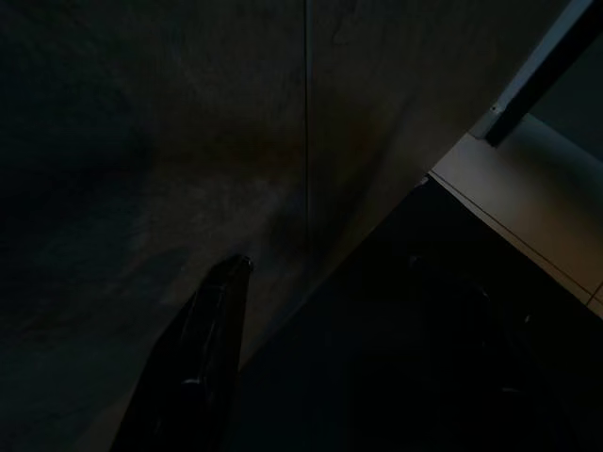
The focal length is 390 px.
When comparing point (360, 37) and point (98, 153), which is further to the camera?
point (360, 37)

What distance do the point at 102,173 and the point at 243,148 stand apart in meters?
0.08

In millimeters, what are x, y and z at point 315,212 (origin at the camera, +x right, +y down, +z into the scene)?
(14, -9, 374)

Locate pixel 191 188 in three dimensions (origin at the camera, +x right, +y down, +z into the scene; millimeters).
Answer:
(-51, -16, 179)

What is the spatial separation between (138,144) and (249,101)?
0.06 metres

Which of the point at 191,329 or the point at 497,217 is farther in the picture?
the point at 497,217

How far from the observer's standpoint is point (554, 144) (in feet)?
2.89

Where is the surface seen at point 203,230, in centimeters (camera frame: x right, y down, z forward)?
(-5.5, 0.5, 21.7)

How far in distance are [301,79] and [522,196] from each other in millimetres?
822

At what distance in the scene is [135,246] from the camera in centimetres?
17.3

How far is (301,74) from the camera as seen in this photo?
189 millimetres

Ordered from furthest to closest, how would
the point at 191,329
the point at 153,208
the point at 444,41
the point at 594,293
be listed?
the point at 594,293 > the point at 444,41 > the point at 153,208 > the point at 191,329

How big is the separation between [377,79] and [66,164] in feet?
0.68

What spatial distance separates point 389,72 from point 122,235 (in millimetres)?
208

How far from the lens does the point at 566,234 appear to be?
0.82 m

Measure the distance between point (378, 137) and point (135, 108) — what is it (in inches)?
10.47

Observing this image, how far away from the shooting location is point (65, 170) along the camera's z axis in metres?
0.12

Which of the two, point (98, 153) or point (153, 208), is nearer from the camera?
point (98, 153)

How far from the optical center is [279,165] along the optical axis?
0.24 m

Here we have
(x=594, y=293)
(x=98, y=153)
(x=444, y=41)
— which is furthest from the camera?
(x=594, y=293)

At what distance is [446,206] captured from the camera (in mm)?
838

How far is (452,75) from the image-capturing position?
396mm

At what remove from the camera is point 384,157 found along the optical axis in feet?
1.43
